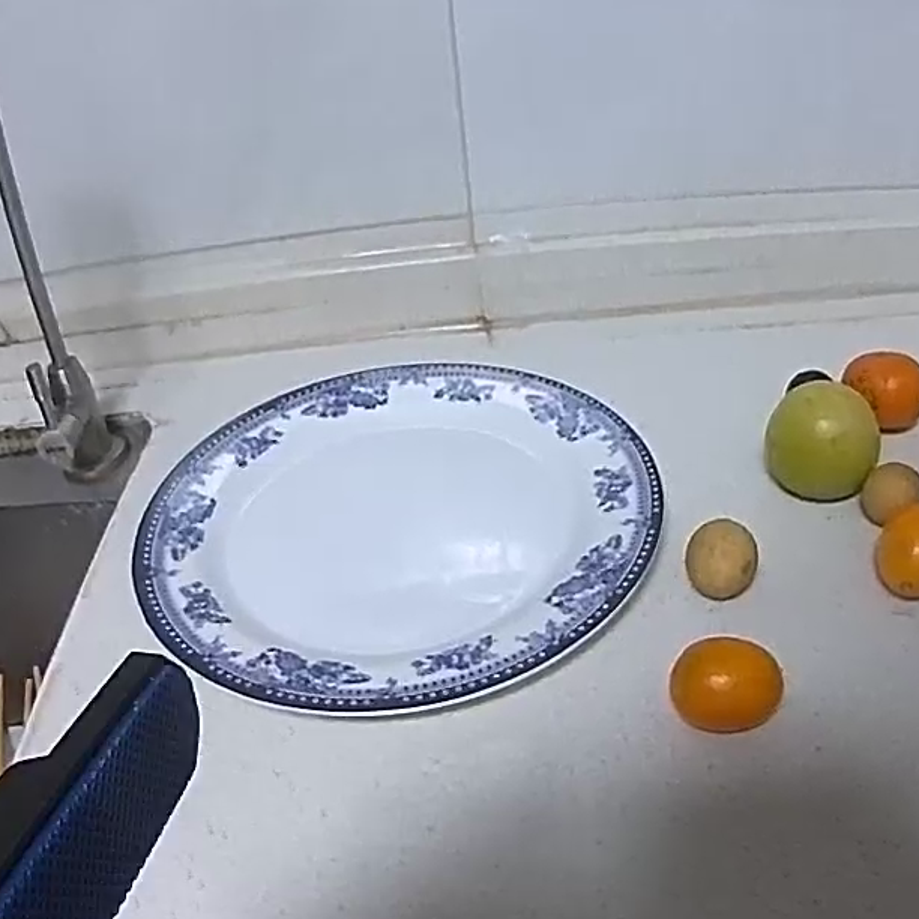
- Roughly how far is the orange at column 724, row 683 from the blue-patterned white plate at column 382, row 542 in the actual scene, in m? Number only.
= 0.159
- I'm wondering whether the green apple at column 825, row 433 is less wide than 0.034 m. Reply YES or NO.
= NO
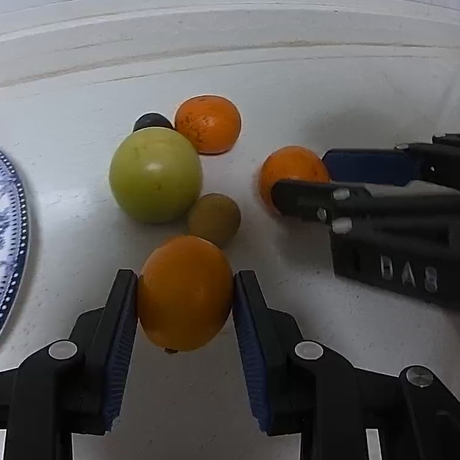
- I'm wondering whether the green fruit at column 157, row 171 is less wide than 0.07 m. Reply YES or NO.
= YES
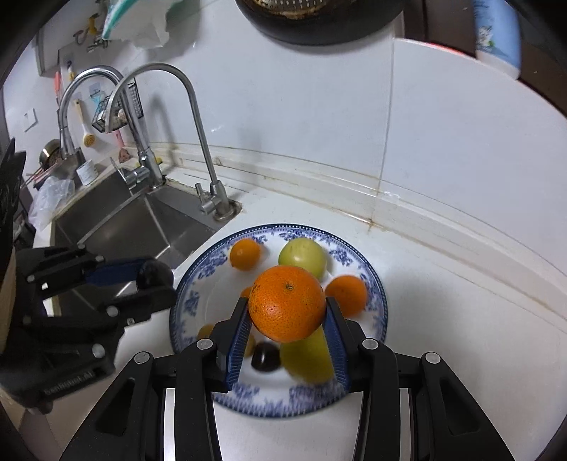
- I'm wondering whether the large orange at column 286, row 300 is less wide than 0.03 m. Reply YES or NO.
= NO
